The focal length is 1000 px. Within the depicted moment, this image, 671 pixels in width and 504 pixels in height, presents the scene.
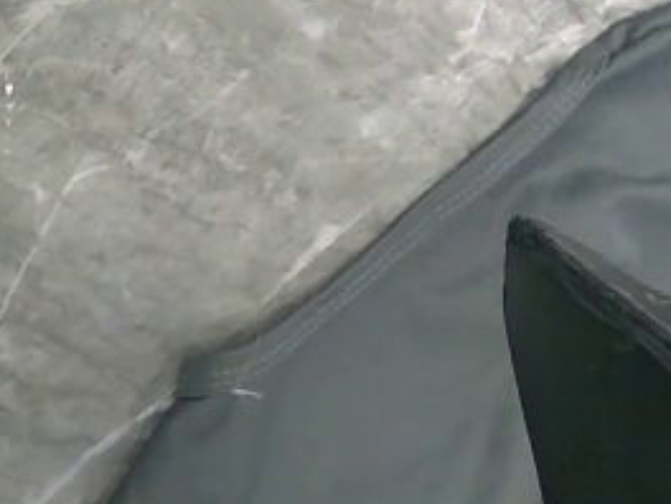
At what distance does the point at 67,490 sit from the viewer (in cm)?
29.5

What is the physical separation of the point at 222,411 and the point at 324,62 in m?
0.112

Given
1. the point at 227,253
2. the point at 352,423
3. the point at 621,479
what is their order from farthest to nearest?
the point at 352,423 > the point at 227,253 > the point at 621,479

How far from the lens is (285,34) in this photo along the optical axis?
300mm

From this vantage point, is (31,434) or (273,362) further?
(273,362)

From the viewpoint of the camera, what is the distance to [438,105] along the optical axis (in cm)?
33.0

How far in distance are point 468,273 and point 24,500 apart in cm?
16.0

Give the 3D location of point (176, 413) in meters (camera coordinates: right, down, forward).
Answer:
(-0.048, 0.048, 0.307)

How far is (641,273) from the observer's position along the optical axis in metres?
0.373

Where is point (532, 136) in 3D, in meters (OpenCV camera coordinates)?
(0.068, -0.040, 0.349)

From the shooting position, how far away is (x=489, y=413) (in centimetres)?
36.4

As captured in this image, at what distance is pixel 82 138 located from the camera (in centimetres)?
27.6

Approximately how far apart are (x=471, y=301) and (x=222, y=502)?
0.349 ft

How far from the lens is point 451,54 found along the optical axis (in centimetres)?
32.9

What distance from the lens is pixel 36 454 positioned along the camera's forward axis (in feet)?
0.947

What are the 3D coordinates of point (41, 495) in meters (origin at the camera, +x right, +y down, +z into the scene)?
(-0.085, 0.070, 0.292)

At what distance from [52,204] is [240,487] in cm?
10.9

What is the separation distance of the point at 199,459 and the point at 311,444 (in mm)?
38

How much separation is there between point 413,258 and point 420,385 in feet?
0.144

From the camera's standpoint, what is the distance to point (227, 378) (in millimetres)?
312

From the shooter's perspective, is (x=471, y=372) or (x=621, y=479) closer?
(x=621, y=479)

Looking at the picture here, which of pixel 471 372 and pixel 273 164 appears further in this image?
pixel 471 372

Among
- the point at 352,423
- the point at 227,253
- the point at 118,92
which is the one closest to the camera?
the point at 118,92
